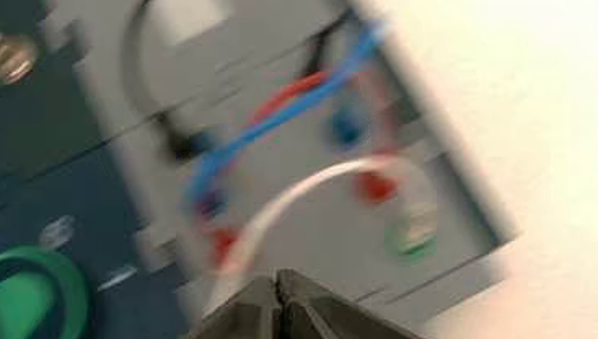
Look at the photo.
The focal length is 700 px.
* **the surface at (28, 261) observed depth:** 0.221 meters.
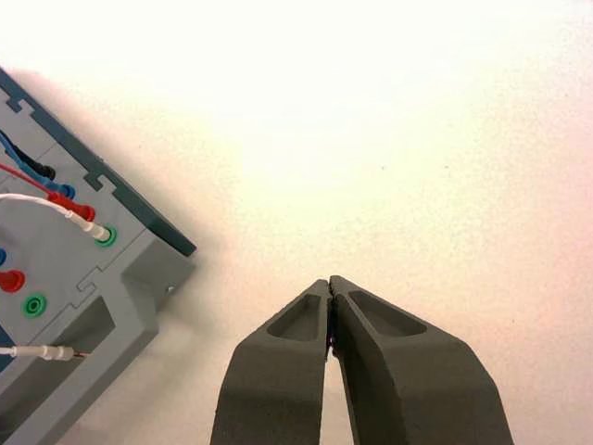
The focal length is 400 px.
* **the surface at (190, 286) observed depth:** 0.319 meters.
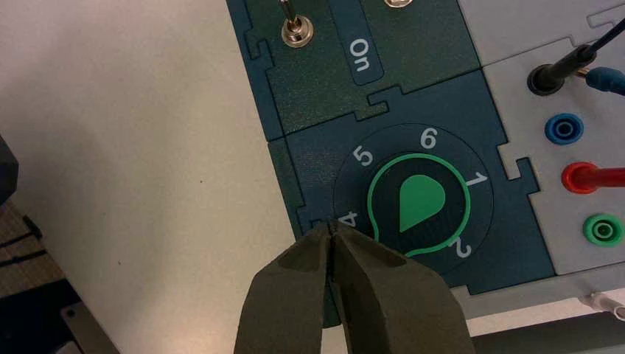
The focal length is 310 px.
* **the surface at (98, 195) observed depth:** 0.286 meters.
